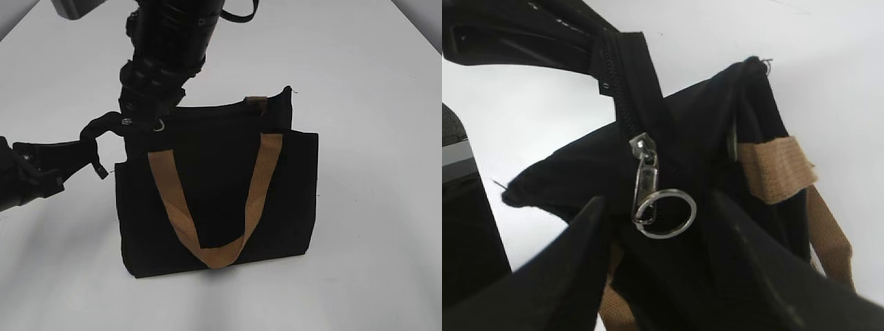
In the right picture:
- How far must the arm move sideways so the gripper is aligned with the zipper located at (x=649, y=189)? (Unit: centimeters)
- left 0.4 cm
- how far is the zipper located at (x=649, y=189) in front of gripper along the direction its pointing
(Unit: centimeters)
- 1.8 cm
